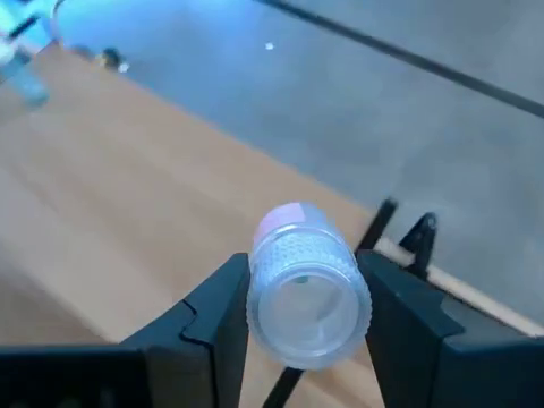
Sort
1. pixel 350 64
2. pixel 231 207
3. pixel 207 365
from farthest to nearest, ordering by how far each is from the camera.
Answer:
pixel 350 64
pixel 231 207
pixel 207 365

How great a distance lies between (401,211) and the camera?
1.370 metres

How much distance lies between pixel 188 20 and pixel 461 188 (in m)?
1.520

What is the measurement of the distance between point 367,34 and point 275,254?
1977 millimetres

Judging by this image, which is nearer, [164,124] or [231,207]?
[231,207]

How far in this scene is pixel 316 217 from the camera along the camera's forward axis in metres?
0.113

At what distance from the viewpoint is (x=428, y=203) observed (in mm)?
1384

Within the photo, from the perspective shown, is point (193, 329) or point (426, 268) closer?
point (193, 329)

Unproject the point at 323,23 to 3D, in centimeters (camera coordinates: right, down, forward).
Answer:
(26.3, -92.2, 186.8)

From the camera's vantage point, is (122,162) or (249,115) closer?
(122,162)

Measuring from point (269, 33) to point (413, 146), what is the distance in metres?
0.913

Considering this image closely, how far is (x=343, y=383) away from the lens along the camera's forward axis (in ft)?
1.275

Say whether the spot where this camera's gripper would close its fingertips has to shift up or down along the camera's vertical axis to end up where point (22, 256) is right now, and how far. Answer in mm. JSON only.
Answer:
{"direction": "down", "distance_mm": 25}

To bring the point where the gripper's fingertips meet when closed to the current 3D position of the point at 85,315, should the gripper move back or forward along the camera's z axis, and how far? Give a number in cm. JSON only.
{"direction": "forward", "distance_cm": 16.9}

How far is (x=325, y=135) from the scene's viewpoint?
1.532m

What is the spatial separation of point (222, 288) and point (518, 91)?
1.978 m

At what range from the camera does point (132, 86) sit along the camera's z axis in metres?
0.382

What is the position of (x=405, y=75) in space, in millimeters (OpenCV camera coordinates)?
(610, -589, 1679)

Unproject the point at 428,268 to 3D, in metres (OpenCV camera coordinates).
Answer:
(0.177, 0.072, 0.413)

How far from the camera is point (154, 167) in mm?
340

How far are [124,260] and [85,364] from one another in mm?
285

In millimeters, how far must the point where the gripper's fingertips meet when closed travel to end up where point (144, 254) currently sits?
226

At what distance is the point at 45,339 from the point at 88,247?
0.190m

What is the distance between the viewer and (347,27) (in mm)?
1838

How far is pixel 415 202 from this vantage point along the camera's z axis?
1386mm

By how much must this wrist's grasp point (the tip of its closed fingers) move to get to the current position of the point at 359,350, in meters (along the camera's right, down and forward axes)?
(0.086, 0.143, 0.293)

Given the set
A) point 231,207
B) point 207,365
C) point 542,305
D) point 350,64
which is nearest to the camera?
point 207,365
